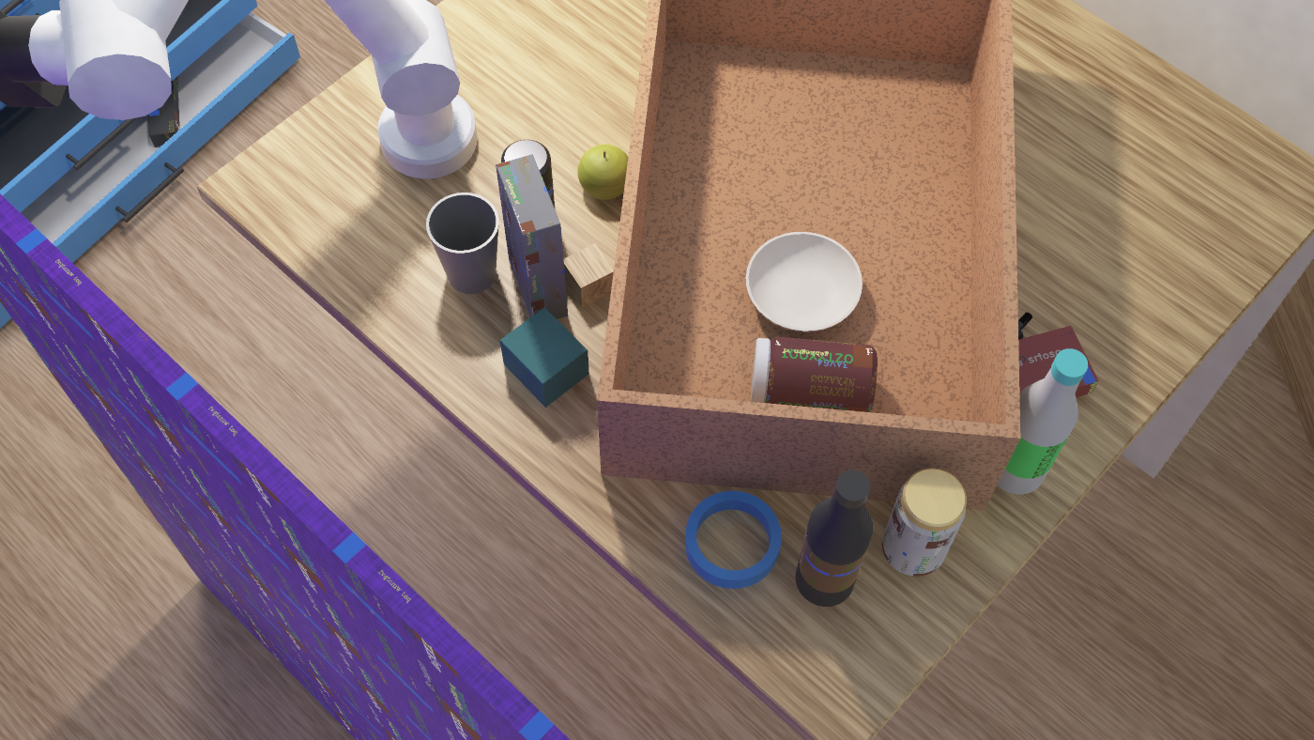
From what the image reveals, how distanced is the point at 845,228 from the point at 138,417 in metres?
0.795

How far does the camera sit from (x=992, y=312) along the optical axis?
1558mm

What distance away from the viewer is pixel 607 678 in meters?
2.329

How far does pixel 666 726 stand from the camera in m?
2.295

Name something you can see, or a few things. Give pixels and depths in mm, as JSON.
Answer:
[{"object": "box", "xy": [544, 357], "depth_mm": 1595}, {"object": "bottle", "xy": [1045, 423], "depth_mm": 1455}]

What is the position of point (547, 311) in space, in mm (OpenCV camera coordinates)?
(-117, -63, 1622)

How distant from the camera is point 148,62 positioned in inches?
51.17

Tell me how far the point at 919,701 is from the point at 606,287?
3.223 ft

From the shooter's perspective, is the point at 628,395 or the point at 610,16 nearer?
the point at 628,395

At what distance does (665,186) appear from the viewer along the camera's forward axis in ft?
5.785

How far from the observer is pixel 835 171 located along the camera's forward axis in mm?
1776

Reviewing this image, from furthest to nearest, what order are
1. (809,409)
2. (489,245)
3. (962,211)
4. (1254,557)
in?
(1254,557)
(962,211)
(489,245)
(809,409)

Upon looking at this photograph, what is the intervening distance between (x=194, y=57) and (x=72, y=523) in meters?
0.879

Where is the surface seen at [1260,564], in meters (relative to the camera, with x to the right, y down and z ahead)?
(0.965, 0.311, 2.429)

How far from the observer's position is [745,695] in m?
2.319

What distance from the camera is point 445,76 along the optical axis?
5.351 feet

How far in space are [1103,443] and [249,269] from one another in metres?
1.613

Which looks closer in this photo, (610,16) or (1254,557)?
(610,16)
